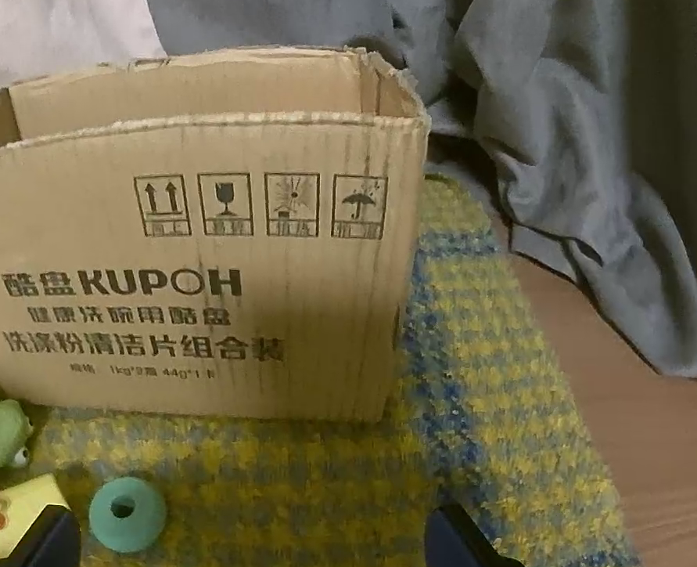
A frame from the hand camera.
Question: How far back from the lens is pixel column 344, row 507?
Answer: 19.5 centimeters

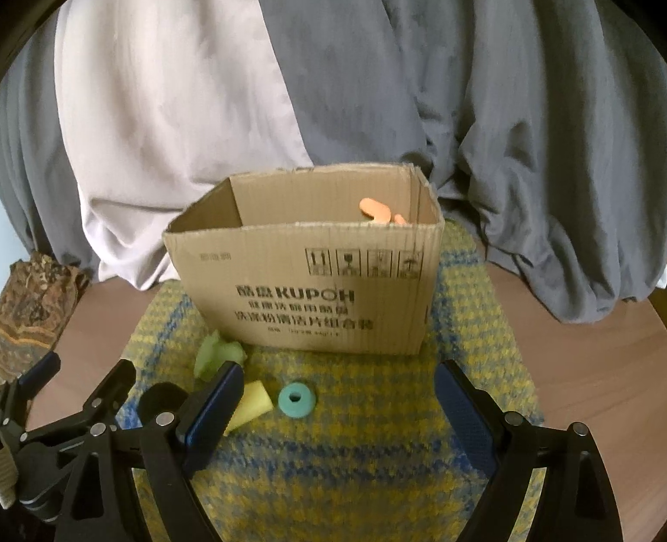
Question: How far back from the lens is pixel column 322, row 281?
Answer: 20.2 centimeters

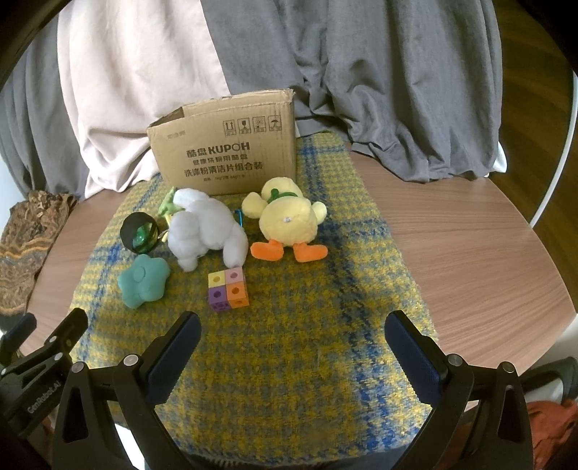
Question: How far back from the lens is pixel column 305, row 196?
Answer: 34.9 centimeters

